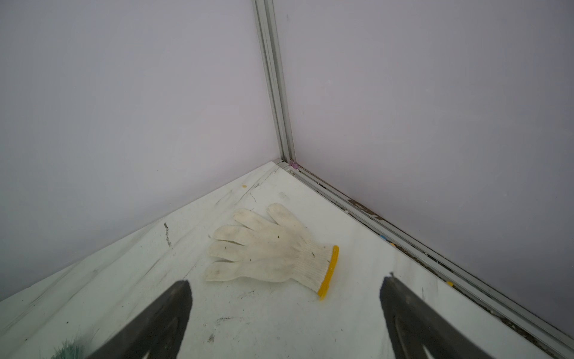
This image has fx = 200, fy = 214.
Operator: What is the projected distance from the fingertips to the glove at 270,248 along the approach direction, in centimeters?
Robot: 16.9 centimeters more.
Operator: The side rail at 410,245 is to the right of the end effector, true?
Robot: Yes
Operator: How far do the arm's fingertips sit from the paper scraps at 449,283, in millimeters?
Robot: Close to 261 millimeters.
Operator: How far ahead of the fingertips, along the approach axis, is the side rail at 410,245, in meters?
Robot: 0.153 meters ahead.
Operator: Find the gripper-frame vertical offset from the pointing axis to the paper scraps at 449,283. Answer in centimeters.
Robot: It's 13.3 centimeters down in the gripper's frame.
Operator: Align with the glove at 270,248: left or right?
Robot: That's left.
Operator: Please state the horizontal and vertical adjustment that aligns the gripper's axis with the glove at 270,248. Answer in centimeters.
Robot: Go 1.8 centimeters left and 15.0 centimeters down.
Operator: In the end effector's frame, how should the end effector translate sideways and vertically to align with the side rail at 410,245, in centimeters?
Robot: Move 18.5 centimeters right and 13.0 centimeters down.
